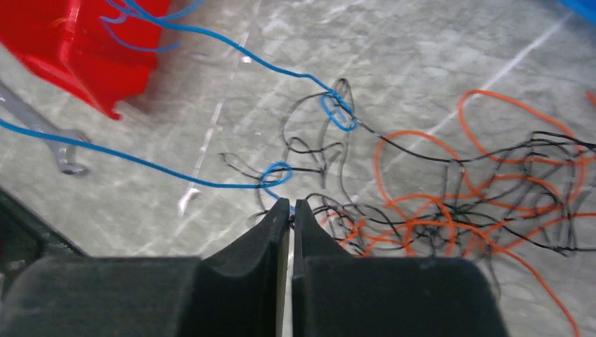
**Question:** Can you tell how far the spot at pixel x=148, y=92 is from the camera?
**Answer:** The depth is 0.285 metres.

**Question:** Depth difference? the spot at pixel x=214, y=14 vs. the spot at pixel x=515, y=91.
**Answer:** by 0.069 metres

**Question:** Quick one: depth of the spot at pixel x=379, y=289?
**Answer:** About 0.031 metres.

**Question:** Figure out whether the spot at pixel x=162, y=184 or the spot at pixel x=485, y=241 is nearer the camera.
**Answer:** The spot at pixel x=485, y=241 is nearer the lens.

**Question:** Give the depth of the spot at pixel x=150, y=220 relative to the camera.
**Answer:** I'd say 0.294 metres.

**Question:** The spot at pixel x=150, y=220 and the spot at pixel x=214, y=14: distance?
**Answer:** About 0.199 metres apart.

